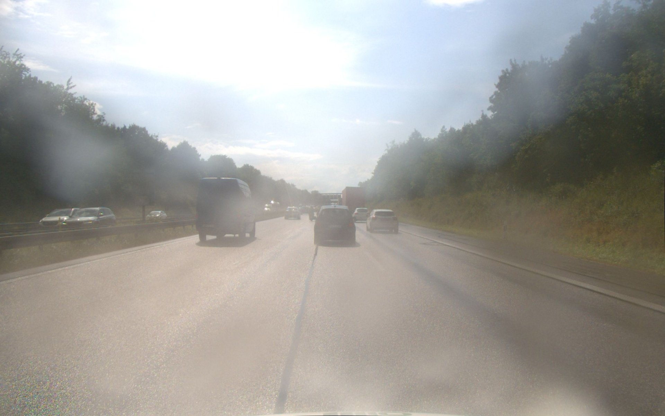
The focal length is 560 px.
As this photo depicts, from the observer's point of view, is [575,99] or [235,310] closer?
[235,310]

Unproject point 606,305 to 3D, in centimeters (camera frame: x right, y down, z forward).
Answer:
(424, 151, 884)

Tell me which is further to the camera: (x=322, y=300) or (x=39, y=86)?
(x=39, y=86)

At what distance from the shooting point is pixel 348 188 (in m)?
73.9

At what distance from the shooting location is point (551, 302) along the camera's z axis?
9064mm

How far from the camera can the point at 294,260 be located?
16.0 m

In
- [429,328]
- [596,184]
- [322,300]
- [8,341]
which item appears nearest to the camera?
[8,341]

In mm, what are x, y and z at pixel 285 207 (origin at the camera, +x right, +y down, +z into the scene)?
(-6435, 296, 68987)

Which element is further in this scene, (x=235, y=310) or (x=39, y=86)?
(x=39, y=86)

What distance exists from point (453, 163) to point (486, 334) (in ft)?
199

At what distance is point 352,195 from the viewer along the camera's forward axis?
74.0m

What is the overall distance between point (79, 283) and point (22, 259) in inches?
147

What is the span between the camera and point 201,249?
63.6ft

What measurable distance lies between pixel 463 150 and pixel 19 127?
5185 centimetres

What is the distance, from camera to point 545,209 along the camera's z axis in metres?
33.1

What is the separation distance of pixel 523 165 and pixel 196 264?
3971 cm

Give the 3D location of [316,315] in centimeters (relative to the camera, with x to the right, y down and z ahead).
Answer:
(-30, 150, 792)

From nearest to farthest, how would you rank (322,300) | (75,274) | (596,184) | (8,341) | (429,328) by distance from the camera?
(8,341) < (429,328) < (322,300) < (75,274) < (596,184)

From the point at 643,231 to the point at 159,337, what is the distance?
19.6 metres

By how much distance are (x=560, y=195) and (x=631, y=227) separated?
11.6 metres

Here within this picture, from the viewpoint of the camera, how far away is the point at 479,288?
1048cm

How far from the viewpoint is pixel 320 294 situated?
968 centimetres

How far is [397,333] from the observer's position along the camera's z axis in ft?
21.9
